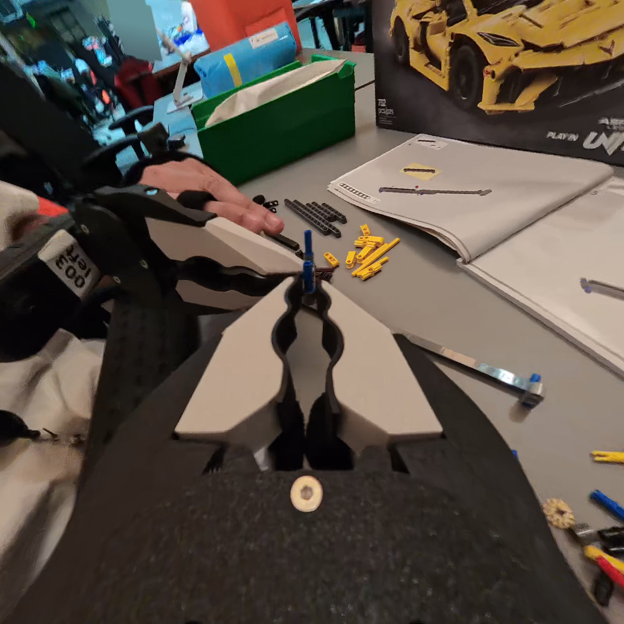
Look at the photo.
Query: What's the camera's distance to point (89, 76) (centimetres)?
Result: 427.6 cm
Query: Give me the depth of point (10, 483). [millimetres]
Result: 192 mm
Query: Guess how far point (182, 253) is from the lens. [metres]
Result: 0.163 m
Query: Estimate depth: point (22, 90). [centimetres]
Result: 102.9 cm
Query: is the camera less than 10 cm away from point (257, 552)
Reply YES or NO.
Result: YES
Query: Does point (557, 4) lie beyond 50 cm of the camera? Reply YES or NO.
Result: NO
